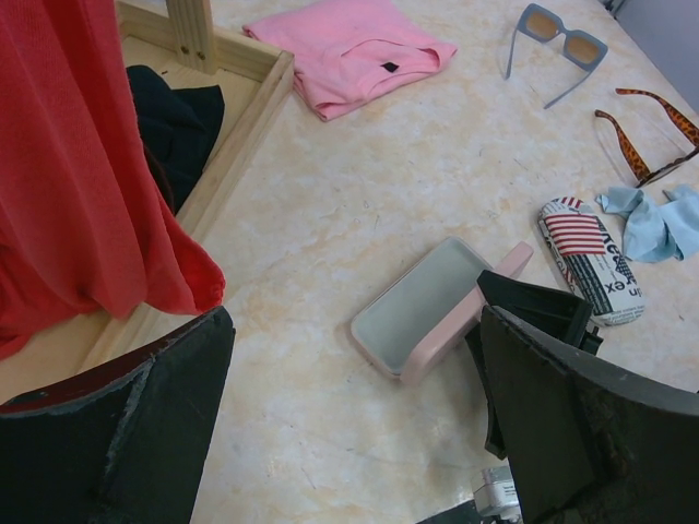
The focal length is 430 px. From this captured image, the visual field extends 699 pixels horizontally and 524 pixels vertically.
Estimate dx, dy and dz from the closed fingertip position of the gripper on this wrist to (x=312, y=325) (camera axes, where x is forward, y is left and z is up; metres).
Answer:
(0.262, 0.042, -0.042)

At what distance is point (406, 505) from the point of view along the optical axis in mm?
353

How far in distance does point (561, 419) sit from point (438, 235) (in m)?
0.404

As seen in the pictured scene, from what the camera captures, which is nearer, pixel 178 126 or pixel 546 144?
pixel 178 126

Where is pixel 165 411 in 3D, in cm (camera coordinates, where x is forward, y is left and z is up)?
(9.8, 4.4, -3.4)

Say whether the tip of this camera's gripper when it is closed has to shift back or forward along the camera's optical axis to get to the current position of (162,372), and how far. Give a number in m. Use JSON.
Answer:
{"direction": "back", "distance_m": 0.053}

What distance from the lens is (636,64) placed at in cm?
72.0

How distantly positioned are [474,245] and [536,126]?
24.2 cm

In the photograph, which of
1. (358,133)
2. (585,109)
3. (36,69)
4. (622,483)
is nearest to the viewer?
(622,483)

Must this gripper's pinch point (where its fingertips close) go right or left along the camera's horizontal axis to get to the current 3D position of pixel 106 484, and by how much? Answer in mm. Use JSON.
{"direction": "left", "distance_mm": 45}

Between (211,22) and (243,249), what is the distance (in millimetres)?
271

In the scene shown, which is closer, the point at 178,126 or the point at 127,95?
the point at 127,95

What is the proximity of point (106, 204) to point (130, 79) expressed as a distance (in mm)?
343

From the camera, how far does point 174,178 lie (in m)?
0.393

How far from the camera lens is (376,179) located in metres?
0.507

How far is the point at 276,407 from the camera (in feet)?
1.218

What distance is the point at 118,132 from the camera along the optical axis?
14.5cm

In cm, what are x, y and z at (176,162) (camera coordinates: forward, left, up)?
(40.3, 17.0, 9.6)

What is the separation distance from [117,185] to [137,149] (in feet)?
0.059

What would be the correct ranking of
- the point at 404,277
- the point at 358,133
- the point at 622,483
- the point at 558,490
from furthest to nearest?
1. the point at 358,133
2. the point at 404,277
3. the point at 558,490
4. the point at 622,483

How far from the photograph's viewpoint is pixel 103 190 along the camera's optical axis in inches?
6.39

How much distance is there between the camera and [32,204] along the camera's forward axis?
18.6 centimetres

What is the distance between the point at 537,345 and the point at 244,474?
0.312 m

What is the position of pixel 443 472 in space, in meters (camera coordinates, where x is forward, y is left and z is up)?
(0.370, -0.077, -0.183)

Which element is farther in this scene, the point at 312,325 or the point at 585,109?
the point at 585,109

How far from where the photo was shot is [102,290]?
0.862 ft

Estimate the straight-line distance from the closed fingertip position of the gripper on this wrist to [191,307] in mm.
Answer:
150
